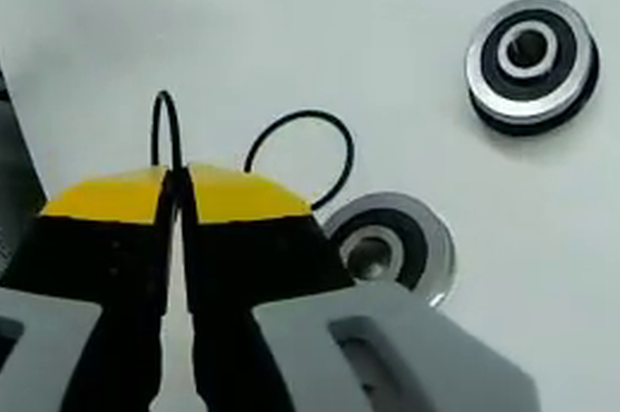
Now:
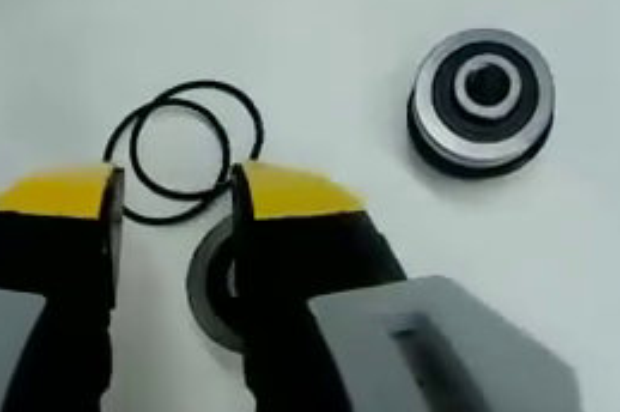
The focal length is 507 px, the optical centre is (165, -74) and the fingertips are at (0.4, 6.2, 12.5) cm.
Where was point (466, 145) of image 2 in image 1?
[519, 106]
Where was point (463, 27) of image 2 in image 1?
[499, 4]
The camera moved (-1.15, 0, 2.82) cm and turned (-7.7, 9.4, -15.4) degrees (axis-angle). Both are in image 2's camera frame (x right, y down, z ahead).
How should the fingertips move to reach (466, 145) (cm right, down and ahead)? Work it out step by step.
Match in image 1: (519, 106)
Lens distortion: noticeable, but triangulation still works here
With the camera's turn undone = (519, 106) rotated by (7.7, -9.4, 15.4) degrees = (353, 87)
Shift in x = 353 - 466 = -113 px
Pixels from centre = 353 - 165 = 188 px
Depth = (focal length · move right - pixels from centre · move ahead) / shift = (507 · (-1.15) - 188 · 2.82) / (-113) = (-583.05 - 530.16) / (-113) = -1113.21 / (-113) = 9.9 cm
Right of the camera ≈ 7.3 cm
Down from the camera ≈ 5.3 cm
From the fingertips = (right, down, depth) - fingertips = (7.3, 5.3, 9.9) - (0.4, 6.2, 12.5) = (6.9, -0.9, -2.6) cm
Would closing now pinch that exact spot? no
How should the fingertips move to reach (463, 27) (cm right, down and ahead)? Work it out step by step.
Match in image 1: (499, 4)
Lens distortion: too large to triangulate
Depth ≈ 14.4 cm
Right of the camera ≈ 9.8 cm
Down from the camera ≈ 3.3 cm
From the fingertips = (right, down, depth) - fingertips = (9.8, 3.3, 14.4) - (0.4, 6.2, 12.5) = (9.4, -2.9, 1.9) cm
Would closing now pinch that exact spot? no
